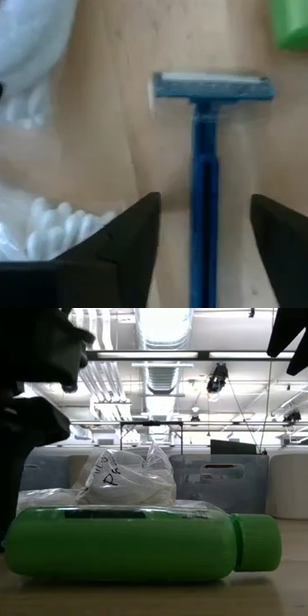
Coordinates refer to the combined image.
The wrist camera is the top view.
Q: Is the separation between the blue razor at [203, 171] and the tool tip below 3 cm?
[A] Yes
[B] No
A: A
